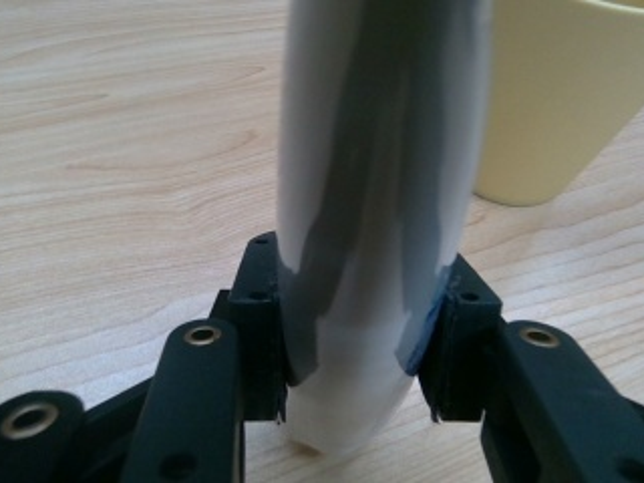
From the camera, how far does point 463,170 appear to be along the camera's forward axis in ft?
0.197

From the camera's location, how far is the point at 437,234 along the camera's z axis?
0.064m

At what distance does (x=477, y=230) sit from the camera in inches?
8.50

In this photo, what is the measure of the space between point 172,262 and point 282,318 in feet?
0.404

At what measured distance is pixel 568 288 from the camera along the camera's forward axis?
0.200 meters

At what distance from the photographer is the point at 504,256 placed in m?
0.208

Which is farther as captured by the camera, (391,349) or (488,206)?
(488,206)

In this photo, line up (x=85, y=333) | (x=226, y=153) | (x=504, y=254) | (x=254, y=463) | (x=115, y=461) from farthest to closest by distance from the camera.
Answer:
1. (x=226, y=153)
2. (x=504, y=254)
3. (x=85, y=333)
4. (x=254, y=463)
5. (x=115, y=461)

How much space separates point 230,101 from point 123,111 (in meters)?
0.061

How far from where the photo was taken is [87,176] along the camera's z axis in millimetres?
214

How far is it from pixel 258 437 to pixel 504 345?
0.346 ft

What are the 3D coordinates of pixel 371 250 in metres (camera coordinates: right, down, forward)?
(0.007, 0.001, 0.063)

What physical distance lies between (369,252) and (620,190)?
0.240m

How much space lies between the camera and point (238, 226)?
0.669 feet

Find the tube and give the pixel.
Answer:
(379, 182)

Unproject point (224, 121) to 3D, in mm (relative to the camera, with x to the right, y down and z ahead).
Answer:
(-56, -69, 248)

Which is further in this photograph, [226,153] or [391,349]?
[226,153]

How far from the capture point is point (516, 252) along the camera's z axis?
0.210m
